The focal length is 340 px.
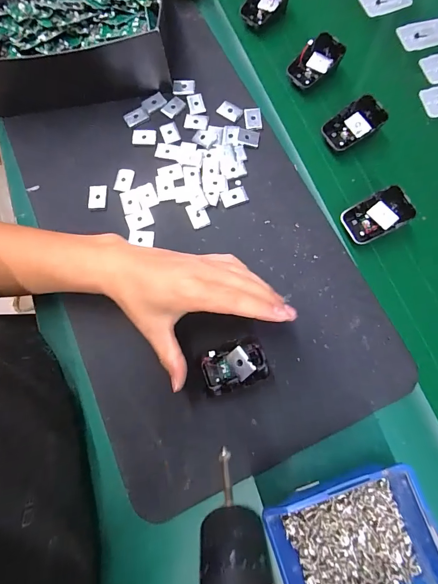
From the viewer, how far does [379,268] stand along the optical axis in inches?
15.10

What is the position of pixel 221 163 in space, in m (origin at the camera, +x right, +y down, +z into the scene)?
(0.003, -0.154, 0.389)

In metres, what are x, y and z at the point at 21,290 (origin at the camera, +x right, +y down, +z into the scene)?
(-0.189, -0.003, 0.329)

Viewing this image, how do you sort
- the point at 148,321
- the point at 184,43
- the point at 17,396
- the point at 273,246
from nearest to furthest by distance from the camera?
1. the point at 17,396
2. the point at 148,321
3. the point at 273,246
4. the point at 184,43

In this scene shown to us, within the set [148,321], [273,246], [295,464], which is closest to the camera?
[148,321]

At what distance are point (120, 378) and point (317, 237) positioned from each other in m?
0.259

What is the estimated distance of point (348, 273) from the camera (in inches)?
14.12

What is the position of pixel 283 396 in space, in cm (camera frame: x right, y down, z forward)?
(6.4, 10.0, 34.1)

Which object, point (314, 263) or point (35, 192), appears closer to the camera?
point (314, 263)

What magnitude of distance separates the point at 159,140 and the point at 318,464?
392 millimetres

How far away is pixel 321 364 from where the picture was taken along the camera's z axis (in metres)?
0.345

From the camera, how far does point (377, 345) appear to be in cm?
34.5

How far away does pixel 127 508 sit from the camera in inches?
13.28

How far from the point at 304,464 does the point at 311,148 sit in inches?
14.23

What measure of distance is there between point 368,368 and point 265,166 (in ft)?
0.816

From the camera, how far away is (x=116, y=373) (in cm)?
36.1

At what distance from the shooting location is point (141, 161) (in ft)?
1.306

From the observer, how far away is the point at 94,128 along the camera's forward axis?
413 millimetres

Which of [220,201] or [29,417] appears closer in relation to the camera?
[29,417]

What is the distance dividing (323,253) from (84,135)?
32.5 centimetres

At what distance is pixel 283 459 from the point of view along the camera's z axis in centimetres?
33.4

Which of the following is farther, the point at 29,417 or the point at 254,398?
the point at 254,398

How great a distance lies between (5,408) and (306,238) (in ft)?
1.009
